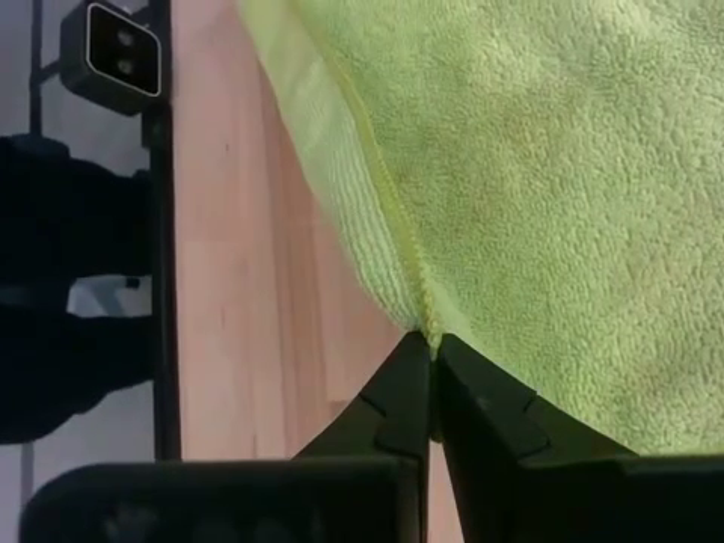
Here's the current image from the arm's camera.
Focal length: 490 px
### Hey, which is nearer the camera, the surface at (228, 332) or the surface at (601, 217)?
The surface at (601, 217) is nearer.

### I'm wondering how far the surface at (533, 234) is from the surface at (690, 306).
Around 6.1 cm.

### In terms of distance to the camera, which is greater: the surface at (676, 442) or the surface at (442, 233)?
The surface at (442, 233), it's more distant.

